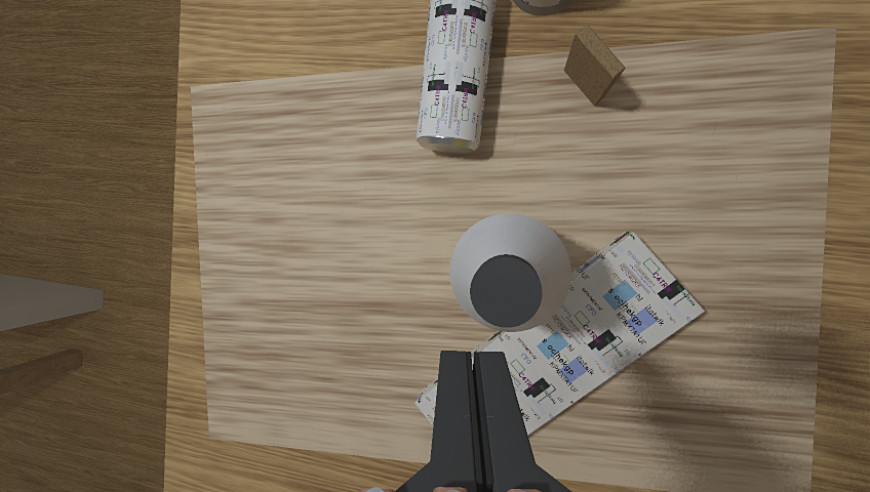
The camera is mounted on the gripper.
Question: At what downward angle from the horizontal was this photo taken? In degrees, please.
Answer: 78

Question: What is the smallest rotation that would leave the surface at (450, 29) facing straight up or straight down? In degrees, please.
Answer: 4

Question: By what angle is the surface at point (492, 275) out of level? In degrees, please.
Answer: 0

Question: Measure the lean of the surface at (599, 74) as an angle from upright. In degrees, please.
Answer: 0

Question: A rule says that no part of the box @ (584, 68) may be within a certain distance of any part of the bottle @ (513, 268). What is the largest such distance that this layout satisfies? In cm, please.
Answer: 10.7

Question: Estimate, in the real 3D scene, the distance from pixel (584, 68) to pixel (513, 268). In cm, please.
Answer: 20.8

